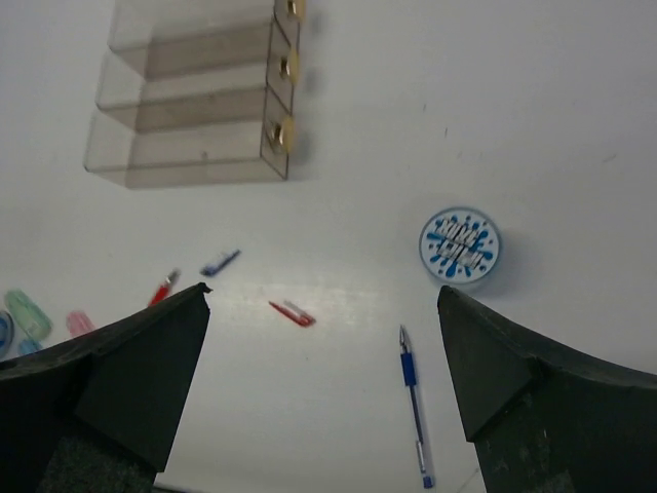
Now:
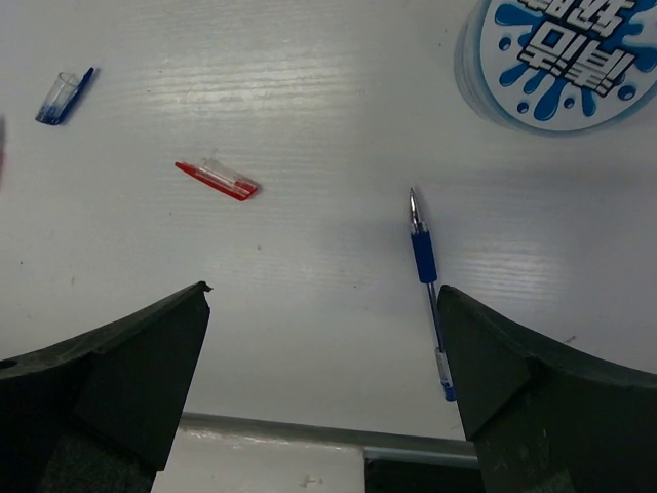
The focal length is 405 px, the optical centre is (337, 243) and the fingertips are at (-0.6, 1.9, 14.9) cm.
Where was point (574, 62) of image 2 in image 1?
[459, 255]
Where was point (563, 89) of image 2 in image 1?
[456, 266]
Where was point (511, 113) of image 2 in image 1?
[435, 274]
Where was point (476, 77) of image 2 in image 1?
[420, 258]
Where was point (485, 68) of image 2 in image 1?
[423, 255]
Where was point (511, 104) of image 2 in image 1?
[435, 270]
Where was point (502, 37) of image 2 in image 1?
[429, 244]
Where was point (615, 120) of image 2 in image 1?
[480, 279]
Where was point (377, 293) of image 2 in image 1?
[378, 394]
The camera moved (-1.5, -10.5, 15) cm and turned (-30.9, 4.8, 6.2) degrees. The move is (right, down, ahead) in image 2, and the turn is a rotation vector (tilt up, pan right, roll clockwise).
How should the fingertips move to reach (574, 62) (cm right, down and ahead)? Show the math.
Same point in image 1: (459, 255)
Lens distortion: small
With the camera's turn undone = (459, 255) rotated by (30.9, -4.8, -6.2) degrees = (425, 5)
Parallax in x = 425 - 574 = -149 px
Pixels from centre = 425 - 337 = 88 px
Depth = (focal length * move right - pixels from centre * move ahead) / parallax = (405 * (-1.5) - 88 * 15) / (-149) = (-607.5 - 1320) / (-149) = -1927.5 / (-149) = 12.9 cm
Right of the camera = (x - centre x) * depth / focal length = (574 - 337) * 12.9 / 405 = 7.5 cm
Down from the camera = (y - centre y) * depth / focal length = (62 - 243) * 12.9 / 405 = -5.8 cm
Offset = (right, down, depth) - fingertips = (7.5, -5.8, 12.9) - (-0.6, 1.9, 14.9) = (8.1, -7.7, -2.0) cm
Would closing now pinch that exact spot? no
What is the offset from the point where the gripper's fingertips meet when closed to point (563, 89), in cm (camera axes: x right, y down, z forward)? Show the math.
Same point in image 1: (456, 266)
Lens distortion: small
With the camera's turn undone = (456, 266) rotated by (30.9, -4.8, -6.2) degrees = (422, 20)
Parallax in x = 422 - 563 = -141 px
Pixels from centre = 422 - 337 = 85 px
Depth = (focal length * move right - pixels from centre * move ahead) / parallax = (405 * (-1.5) - 85 * 15) / (-141) = (-607.5 - 1275) / (-141) = -1882.5 / (-141) = 13.4 cm
Right of the camera ≈ 7.6 cm
Down from the camera ≈ -5.2 cm
Offset = (right, down, depth) - fingertips = (7.6, -5.2, 13.4) - (-0.6, 1.9, 14.9) = (8.2, -7.1, -1.5) cm
Would closing now pinch that exact spot? no
